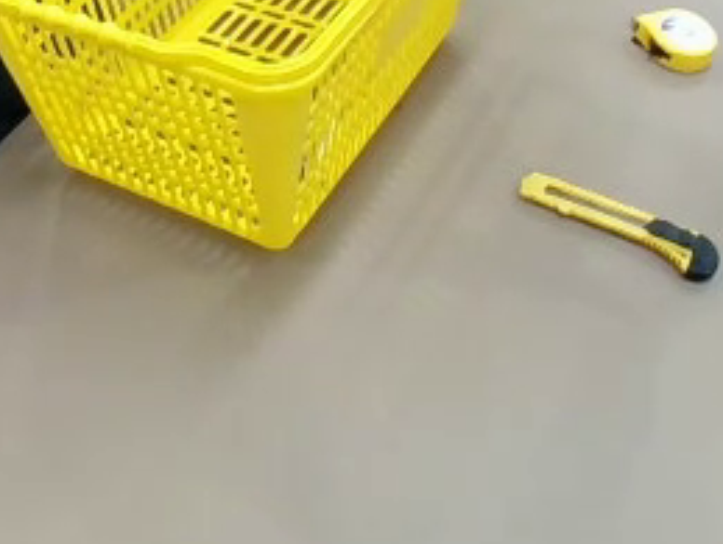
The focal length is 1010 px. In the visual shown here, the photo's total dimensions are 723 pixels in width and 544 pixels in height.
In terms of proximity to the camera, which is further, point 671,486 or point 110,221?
point 110,221

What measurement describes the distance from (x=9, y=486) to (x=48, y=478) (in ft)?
0.079

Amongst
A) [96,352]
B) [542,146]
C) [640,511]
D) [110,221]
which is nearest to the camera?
[640,511]

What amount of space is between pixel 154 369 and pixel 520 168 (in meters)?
0.295

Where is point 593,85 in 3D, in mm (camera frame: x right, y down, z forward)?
(183, -148, 775)

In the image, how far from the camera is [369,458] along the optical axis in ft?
1.874

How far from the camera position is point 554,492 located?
561 mm

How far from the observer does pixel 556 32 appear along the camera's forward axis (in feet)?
2.675

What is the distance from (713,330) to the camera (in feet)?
2.083

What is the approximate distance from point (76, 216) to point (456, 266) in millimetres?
259

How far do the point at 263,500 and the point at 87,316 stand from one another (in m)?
0.172

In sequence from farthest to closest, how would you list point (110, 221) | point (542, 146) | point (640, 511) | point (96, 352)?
1. point (542, 146)
2. point (110, 221)
3. point (96, 352)
4. point (640, 511)

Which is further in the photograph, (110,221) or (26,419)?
(110,221)

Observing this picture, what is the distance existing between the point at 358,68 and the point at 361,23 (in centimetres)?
6.9

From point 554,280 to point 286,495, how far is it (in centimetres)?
22.9

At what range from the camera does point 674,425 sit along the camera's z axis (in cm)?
59.1

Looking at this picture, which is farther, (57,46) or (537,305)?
(537,305)

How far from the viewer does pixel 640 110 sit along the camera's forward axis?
0.759 meters

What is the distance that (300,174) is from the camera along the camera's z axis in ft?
1.941

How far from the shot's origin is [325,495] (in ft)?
1.822

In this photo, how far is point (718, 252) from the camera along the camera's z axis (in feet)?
2.161

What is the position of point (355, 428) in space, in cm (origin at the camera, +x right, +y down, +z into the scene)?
(-0.3, 9.0, 58.3)

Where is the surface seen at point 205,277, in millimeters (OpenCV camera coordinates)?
(-100, 3, 646)
